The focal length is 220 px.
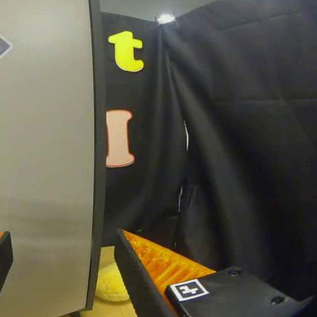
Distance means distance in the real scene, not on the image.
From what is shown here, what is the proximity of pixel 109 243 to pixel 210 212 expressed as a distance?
1.736 ft

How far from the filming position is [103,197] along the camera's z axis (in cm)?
30.2

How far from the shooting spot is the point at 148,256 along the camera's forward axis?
116 mm

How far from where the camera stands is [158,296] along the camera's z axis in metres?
0.077

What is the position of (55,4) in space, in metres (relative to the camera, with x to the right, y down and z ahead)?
(-0.111, -0.241, 0.199)

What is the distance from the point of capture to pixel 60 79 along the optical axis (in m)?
0.228

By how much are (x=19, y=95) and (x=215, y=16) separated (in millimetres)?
972

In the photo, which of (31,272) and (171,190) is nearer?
(31,272)

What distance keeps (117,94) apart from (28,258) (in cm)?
86.4

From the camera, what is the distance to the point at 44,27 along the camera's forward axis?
0.655 ft

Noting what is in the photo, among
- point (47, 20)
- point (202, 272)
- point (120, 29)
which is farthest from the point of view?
point (120, 29)

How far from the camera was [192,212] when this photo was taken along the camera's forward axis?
105.2 centimetres

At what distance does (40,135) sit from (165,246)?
1.067 metres

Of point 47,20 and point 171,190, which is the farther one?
point 171,190

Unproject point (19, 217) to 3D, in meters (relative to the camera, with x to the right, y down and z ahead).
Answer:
(-0.177, 0.096, 0.234)

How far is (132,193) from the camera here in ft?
3.474

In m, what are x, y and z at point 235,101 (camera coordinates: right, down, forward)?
(0.331, -0.239, 0.815)

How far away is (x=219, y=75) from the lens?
0.847 m

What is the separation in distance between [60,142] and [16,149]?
0.185ft

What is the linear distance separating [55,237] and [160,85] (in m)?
0.989

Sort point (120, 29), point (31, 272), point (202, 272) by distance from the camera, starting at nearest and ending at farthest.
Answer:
point (202, 272)
point (31, 272)
point (120, 29)

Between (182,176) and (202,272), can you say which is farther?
(182,176)

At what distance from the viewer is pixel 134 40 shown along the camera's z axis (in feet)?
3.196
